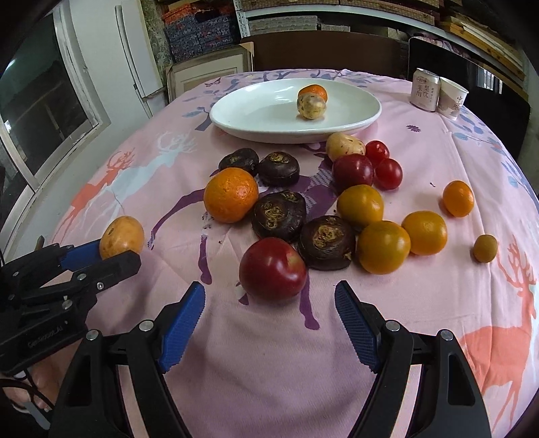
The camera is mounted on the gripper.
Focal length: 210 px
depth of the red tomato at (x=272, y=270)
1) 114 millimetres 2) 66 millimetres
1
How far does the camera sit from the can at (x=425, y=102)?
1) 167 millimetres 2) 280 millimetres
2
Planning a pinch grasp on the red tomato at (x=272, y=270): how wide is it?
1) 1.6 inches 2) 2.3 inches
1
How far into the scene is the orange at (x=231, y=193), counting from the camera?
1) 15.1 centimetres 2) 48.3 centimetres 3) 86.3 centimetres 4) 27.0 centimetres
1
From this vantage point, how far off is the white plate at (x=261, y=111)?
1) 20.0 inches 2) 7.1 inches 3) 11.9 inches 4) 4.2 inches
3
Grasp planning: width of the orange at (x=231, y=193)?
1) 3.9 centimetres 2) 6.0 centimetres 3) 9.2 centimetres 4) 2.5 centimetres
1
